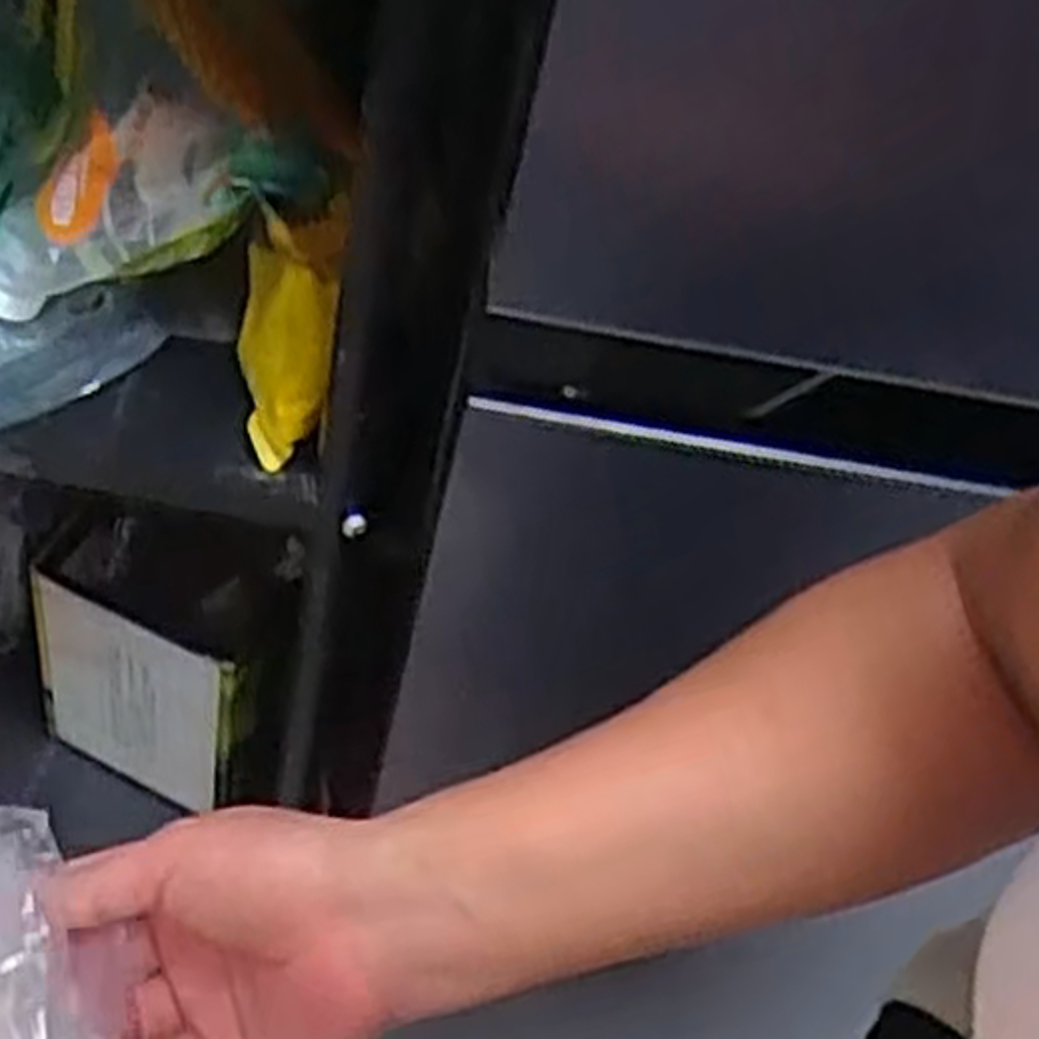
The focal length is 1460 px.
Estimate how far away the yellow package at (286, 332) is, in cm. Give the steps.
Edges: (301, 219), (269, 472)
Actual size: about 11.8 cm
Size in the image = sqrt((301 - 269)^2 + (472 - 219)^2) = 255 px
Depth = focal length * actual size / size in the image = 1460 * 11.8 / 255 = 67.6 cm
